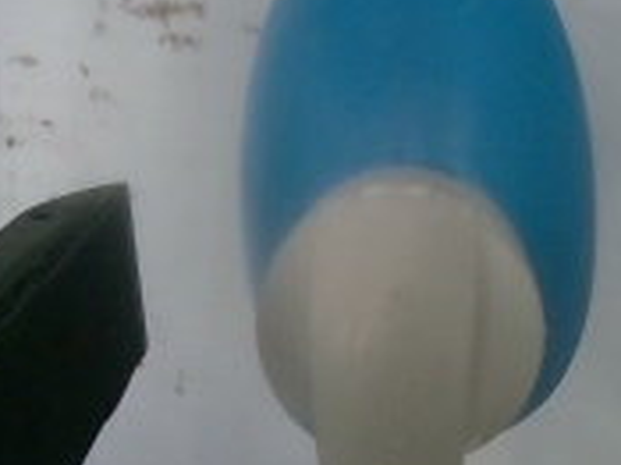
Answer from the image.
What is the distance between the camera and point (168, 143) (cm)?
28.4
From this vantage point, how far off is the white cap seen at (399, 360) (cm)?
7.3
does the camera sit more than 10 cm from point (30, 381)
no
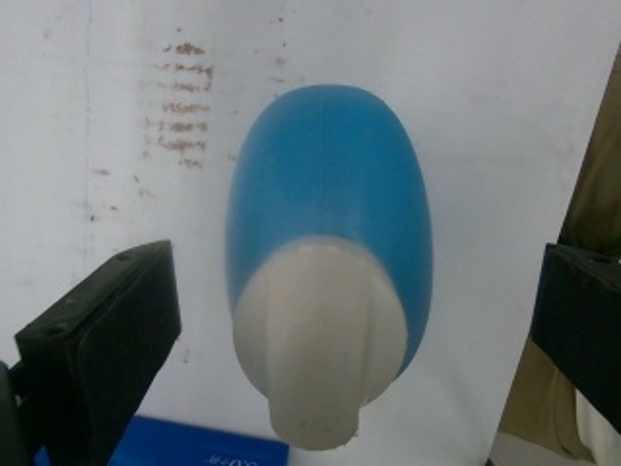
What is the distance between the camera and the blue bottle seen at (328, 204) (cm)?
8.4
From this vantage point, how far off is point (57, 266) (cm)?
28.3
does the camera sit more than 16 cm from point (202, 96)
yes
